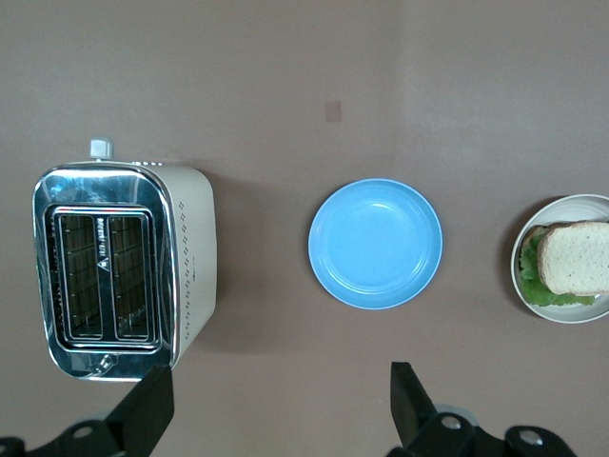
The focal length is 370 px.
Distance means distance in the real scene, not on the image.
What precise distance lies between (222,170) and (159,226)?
0.19m

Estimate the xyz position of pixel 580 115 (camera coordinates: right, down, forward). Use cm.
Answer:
(39.9, -17.1, 53.3)

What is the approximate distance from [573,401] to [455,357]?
0.703 ft

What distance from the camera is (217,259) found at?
0.58m

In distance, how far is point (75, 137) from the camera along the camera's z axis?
55.2cm

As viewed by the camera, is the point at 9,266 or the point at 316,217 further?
the point at 9,266

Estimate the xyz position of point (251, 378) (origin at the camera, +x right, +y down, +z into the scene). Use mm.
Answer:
(-93, 243, 612)

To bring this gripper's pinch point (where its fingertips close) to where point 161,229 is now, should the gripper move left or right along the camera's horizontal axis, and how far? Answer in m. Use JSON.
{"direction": "left", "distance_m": 0.145}

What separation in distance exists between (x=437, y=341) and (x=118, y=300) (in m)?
0.47

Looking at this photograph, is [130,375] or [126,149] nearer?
[130,375]

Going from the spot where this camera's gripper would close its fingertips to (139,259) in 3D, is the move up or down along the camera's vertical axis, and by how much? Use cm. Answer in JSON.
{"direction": "up", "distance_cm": 3.0}

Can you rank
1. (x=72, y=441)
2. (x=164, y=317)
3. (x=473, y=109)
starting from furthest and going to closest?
(x=473, y=109) → (x=164, y=317) → (x=72, y=441)

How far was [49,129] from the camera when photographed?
550 millimetres

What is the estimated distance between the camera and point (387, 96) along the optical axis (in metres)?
0.53

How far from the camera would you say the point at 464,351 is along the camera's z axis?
0.60 m

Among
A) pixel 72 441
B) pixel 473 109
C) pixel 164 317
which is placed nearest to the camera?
pixel 72 441

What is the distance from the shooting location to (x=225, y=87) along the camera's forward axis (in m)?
0.54

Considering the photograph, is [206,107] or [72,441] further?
[206,107]

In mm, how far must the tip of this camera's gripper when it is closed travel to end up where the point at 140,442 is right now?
63

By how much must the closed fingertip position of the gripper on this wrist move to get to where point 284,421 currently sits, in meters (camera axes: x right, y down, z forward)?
(-0.030, 0.259, 0.460)

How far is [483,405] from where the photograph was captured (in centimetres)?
61.1

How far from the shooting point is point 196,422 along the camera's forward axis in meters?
0.63

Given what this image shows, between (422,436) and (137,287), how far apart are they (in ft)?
1.35

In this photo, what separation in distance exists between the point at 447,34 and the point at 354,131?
0.612 ft

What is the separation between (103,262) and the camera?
1.294ft

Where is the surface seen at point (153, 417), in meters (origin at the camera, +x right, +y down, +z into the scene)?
(-0.055, 0.066, 0.131)

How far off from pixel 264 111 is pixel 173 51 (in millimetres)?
155
